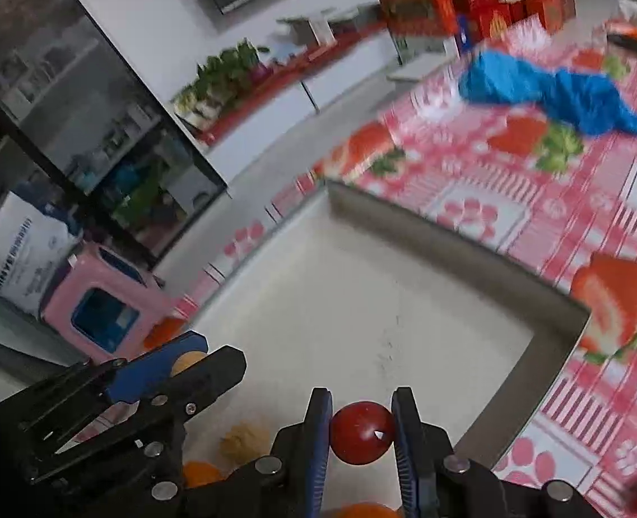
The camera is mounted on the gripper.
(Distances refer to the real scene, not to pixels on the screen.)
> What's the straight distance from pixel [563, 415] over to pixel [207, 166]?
Pixel [563, 415] and pixel [207, 166] are 149.7 cm apart.
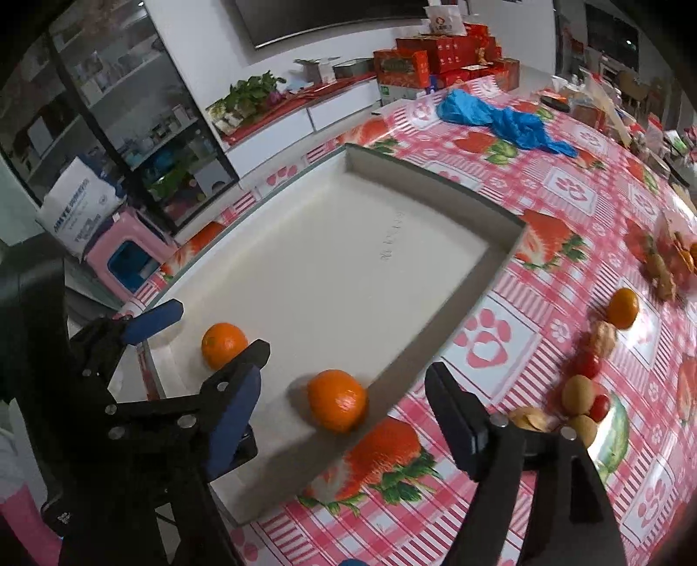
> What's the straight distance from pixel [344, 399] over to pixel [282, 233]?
Pixel [344, 399] and pixel [282, 233] are 18.0 cm apart.
